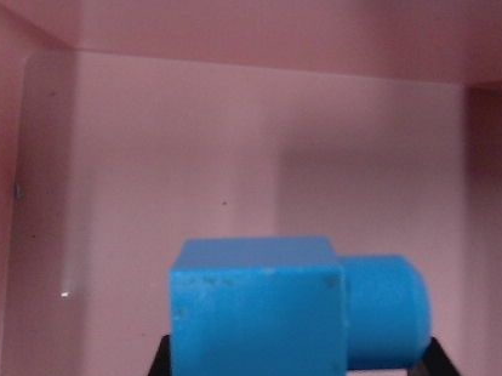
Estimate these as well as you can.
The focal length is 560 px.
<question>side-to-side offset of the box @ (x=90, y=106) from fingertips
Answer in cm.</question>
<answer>9.1 cm left, roughly.</answer>
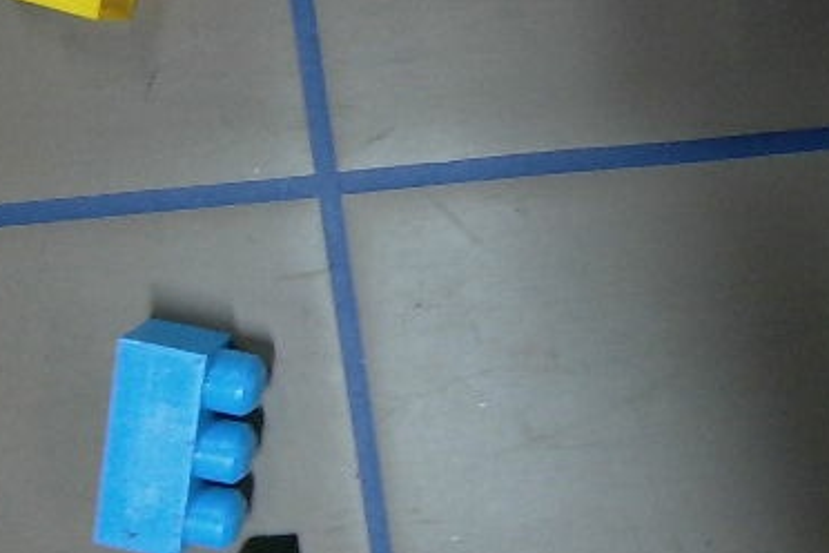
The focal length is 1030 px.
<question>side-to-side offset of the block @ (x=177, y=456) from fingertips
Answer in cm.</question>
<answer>17.0 cm left, roughly.</answer>
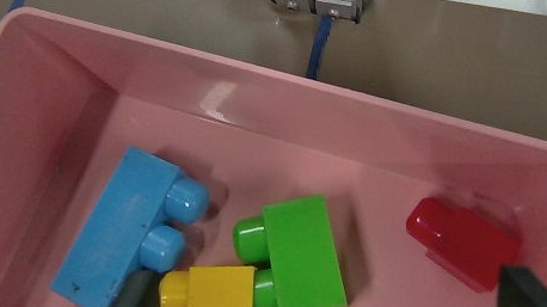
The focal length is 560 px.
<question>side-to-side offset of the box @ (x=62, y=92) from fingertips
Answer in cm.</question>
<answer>16.4 cm left, roughly.</answer>
